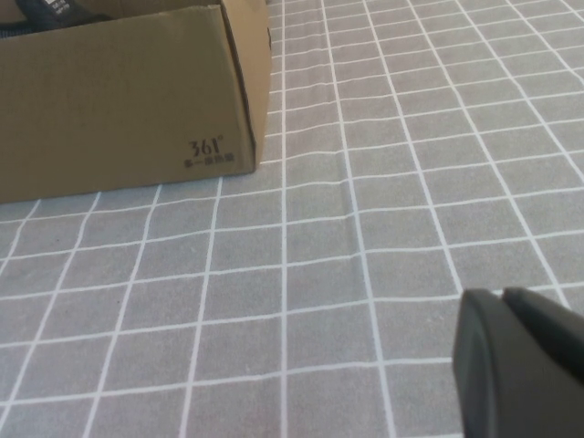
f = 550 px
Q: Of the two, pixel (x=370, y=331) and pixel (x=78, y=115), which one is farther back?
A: pixel (x=78, y=115)
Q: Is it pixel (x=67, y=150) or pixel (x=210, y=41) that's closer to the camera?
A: pixel (x=210, y=41)
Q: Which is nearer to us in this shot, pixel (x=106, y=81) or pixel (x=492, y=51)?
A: pixel (x=106, y=81)
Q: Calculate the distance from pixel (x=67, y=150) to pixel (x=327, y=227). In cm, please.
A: 19.7
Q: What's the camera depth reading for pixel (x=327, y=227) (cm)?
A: 35.2
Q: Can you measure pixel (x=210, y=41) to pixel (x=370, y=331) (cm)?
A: 20.0
